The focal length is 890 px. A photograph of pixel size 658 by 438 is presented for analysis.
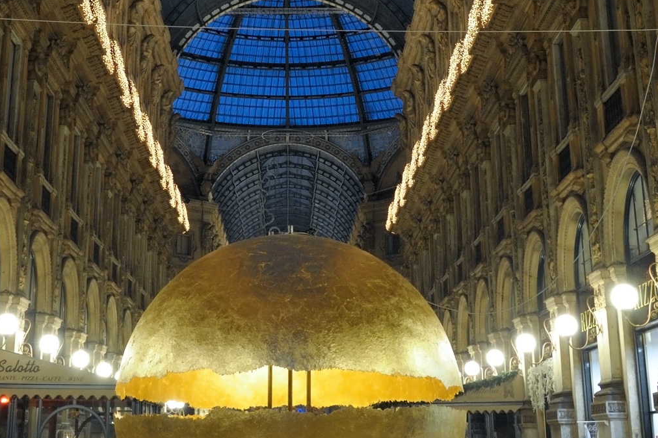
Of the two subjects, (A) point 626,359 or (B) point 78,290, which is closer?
(A) point 626,359

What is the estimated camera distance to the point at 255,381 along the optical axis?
754 cm

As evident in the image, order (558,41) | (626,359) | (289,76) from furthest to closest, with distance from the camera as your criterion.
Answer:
(289,76) → (558,41) → (626,359)

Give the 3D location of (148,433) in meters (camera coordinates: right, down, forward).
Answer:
(-1.10, 1.31, 5.34)

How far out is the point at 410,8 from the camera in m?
49.3

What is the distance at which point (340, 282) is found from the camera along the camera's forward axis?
18.5ft

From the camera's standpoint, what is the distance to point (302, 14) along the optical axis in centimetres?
6447

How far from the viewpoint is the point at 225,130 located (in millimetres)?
68513

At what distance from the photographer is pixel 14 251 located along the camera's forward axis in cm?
2171

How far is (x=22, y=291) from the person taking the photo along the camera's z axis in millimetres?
21954

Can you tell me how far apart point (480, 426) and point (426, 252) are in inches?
624

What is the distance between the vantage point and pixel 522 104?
27.1m

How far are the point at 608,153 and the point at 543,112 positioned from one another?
532cm

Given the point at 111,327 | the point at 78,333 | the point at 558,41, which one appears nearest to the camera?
the point at 558,41

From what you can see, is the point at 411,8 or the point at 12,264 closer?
the point at 12,264

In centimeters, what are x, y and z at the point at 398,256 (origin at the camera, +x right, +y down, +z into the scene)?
(496, 271, 6446)

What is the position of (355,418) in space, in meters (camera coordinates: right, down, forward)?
(0.15, 1.16, 5.14)

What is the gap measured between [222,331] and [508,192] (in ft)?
76.6

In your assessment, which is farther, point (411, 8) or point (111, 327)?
point (411, 8)

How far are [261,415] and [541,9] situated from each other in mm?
20553

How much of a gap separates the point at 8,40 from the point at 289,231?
17344 millimetres

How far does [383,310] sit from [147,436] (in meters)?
1.65

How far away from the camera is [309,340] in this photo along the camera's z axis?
532cm
